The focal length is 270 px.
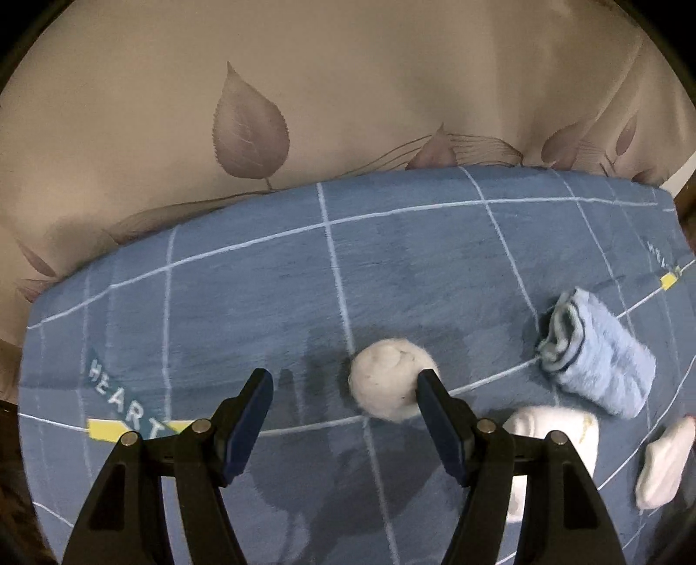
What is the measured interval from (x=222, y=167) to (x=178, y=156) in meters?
0.033

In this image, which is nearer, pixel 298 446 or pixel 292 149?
pixel 298 446

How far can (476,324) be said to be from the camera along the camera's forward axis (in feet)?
0.478

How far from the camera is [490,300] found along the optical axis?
0.150 meters

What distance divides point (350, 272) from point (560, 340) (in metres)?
0.135

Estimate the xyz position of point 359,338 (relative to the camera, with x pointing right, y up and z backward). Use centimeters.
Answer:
(0.9, -2.1, -14.7)

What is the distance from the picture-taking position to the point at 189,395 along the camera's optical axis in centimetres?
13.9

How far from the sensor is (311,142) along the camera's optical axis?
15.6 cm

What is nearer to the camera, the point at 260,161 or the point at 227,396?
the point at 227,396

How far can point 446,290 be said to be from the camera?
0.508 ft

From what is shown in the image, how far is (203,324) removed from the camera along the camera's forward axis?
0.155m

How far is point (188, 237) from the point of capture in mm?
180

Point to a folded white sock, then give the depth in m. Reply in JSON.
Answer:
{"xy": [557, 419], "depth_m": 0.093}

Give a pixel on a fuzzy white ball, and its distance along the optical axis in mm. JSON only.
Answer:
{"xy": [387, 378], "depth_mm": 113}

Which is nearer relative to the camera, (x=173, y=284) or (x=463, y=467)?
(x=463, y=467)

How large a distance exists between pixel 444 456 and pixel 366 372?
0.173 feet

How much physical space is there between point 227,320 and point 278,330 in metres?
0.035

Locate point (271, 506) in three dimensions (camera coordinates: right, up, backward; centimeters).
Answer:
(-4.0, -11.6, -11.3)

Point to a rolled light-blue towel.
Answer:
(596, 365)

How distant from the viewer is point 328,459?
0.405ft
